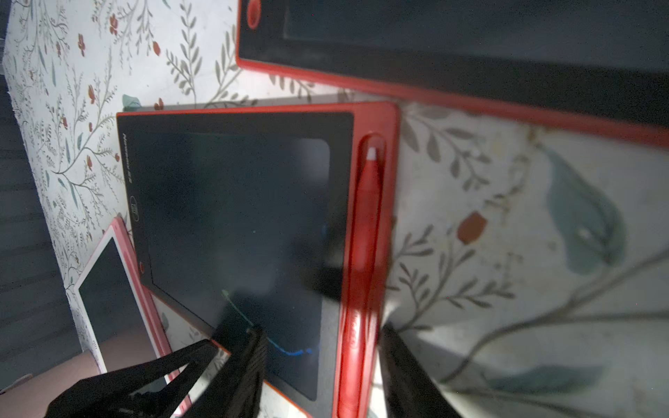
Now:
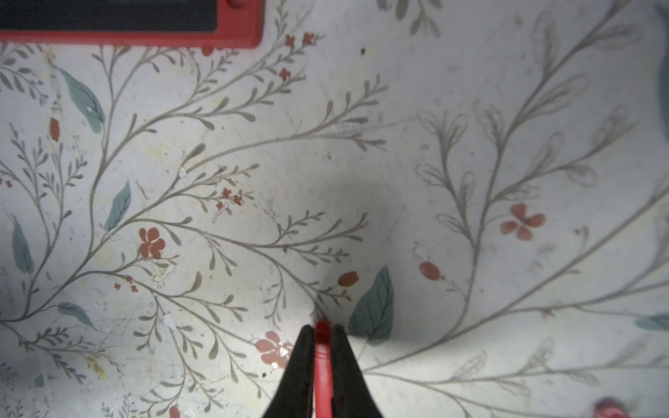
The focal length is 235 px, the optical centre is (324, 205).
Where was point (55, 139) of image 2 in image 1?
[464, 240]
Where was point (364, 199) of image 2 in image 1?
out of view
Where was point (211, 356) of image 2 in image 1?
out of view
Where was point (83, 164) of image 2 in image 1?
[504, 294]
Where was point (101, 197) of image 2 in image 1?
[513, 348]
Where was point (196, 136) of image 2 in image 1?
out of view
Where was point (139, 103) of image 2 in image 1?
out of view
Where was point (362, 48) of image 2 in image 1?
out of view
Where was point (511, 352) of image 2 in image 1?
out of view
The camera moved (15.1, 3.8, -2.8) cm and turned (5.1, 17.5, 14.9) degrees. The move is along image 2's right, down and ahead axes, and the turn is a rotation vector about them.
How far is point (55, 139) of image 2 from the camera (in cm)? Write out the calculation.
In image 1: (464, 240)
Lens distortion: small
Without the rotation = (464, 240) rotated by (-5.1, -17.5, -14.9) degrees = (387, 231)
Parallax in x = 387 - 55 = 332 px
Pixels from centre = 387 - 324 = 63 px
Depth = (focal length * move right - pixels from centre * move ahead) / parallax = (235 * 15.1 - 63 * (-2.8)) / 332 = (3548.5 - (-176.4)) / 332 = 3724.9 / 332 = 11.2 cm
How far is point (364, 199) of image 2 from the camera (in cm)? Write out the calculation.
In image 1: out of view, so can't triangulate
Depth by eye ≈ 8.7 cm
